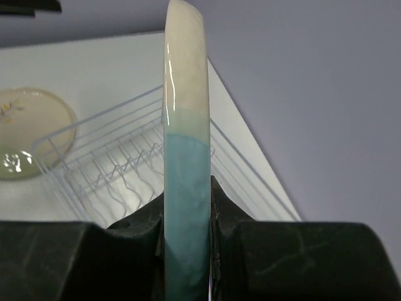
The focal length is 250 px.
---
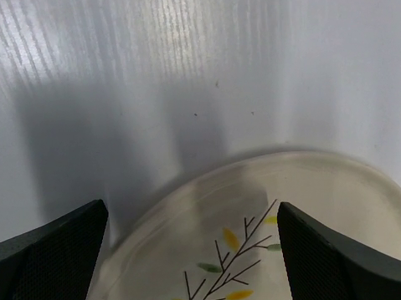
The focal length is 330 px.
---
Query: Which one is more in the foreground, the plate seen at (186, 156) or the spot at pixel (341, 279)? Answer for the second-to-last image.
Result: the spot at pixel (341, 279)
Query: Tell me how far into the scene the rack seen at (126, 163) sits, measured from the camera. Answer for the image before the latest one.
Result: That's 53.2 cm.
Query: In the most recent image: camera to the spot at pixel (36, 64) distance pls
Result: That's 12.4 cm.
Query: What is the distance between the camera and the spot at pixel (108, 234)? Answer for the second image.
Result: Roughly 15.1 cm.
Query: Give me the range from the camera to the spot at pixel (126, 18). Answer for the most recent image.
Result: Somewhere near 12.6 cm.
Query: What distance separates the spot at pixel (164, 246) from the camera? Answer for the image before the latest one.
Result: Approximately 7.1 cm.
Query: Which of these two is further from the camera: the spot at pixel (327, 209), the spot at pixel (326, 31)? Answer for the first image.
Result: It's the spot at pixel (327, 209).
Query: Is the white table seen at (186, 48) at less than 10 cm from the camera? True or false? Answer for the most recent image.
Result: false
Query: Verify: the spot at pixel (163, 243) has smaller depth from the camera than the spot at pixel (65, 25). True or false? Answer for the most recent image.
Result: false
